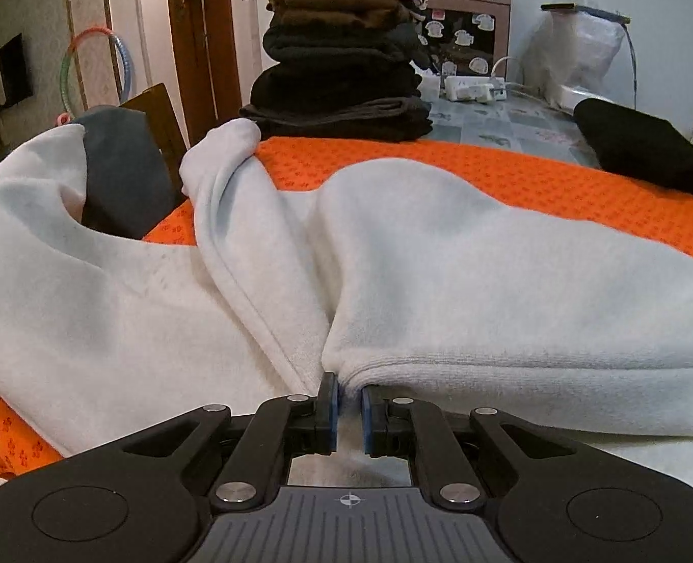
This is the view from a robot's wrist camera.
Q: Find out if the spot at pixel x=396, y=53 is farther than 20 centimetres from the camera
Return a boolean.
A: True
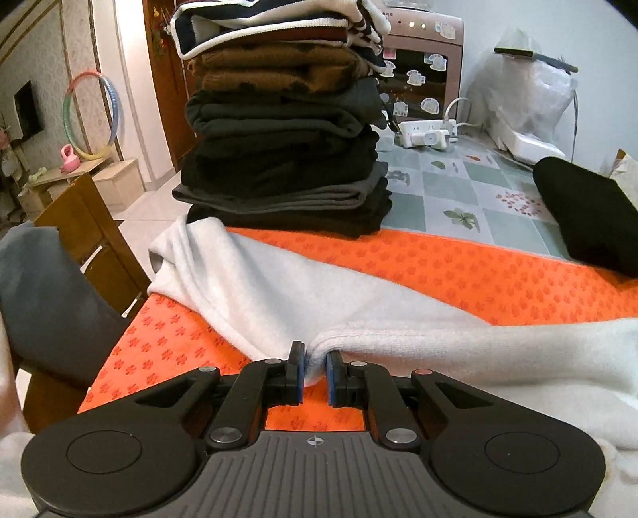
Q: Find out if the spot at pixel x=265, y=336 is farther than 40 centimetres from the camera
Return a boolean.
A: False
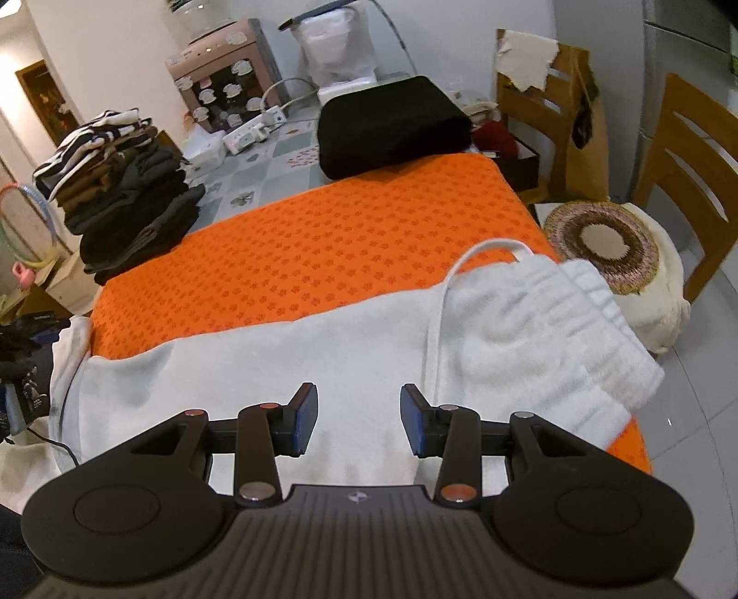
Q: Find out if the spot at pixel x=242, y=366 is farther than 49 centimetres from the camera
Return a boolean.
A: False
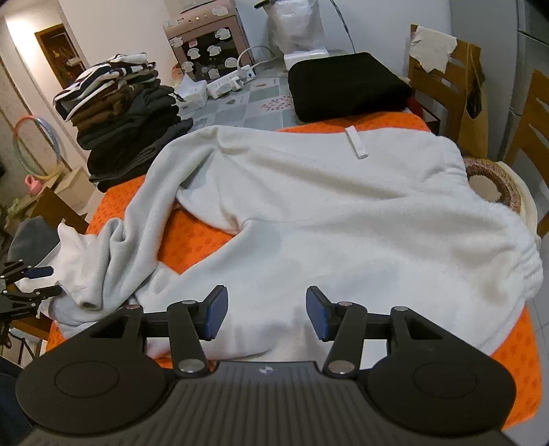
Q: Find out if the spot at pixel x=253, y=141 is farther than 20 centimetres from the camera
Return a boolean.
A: True
